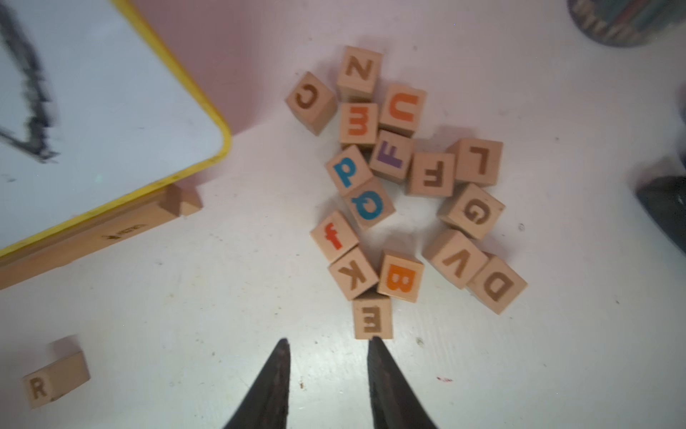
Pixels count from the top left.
Query: Imagine arms parked at each side of the frame. Which arm, left or right, would need to stretch less to reach the wooden stand @ [151, 210]?
Result: left
Query: To reach the wooden stand @ [151, 210] from the image centre, should the gripper move towards or away from the image's left edge?
Result: towards
